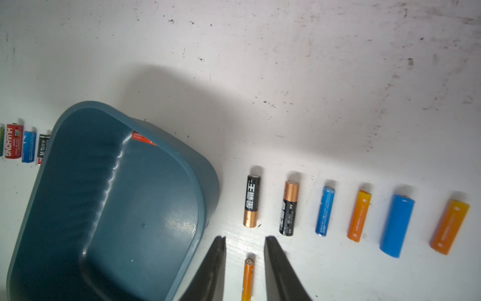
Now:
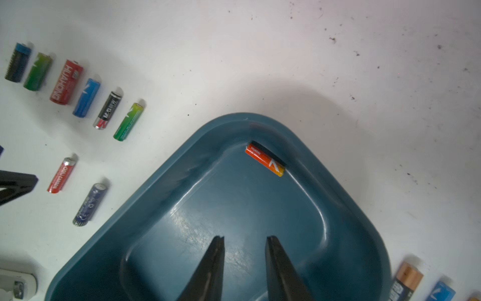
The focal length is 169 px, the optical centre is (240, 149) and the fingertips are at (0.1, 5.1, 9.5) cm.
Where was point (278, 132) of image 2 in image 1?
[95, 108]
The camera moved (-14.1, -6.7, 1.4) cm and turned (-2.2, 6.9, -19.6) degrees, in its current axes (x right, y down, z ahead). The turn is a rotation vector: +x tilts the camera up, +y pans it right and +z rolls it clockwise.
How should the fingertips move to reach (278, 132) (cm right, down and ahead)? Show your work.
Match in image 1: (95, 108)
Lens distortion: small
Corrected for the turn = (95, 108) rotated by (2.2, -6.9, 19.6) degrees = (81, 39)
Disparity in x = 81 - 278 = -197 px
Pixels from centre = 81 - 240 = -159 px
Depth = (focal length * move right - pixels from centre * move ahead) / disparity = (169 * (-14.1) - (-159) * 1.4) / (-197) = (-2382.9 - (-222.6)) / (-197) = -2160.3 / (-197) = 11.0 cm
Right of the camera = (x - centre x) * depth / focal length = (278 - 240) * 11.0 / 169 = 2.5 cm
Down from the camera = (y - centre y) * depth / focal length = (132 - 149) * 11.0 / 169 = -1.1 cm
Offset = (right, down, depth) - fingertips = (2.5, -1.1, 11.0) - (0.1, 5.1, 9.5) = (2.4, -6.2, 1.5) cm
Would closing now pinch that exact spot? no
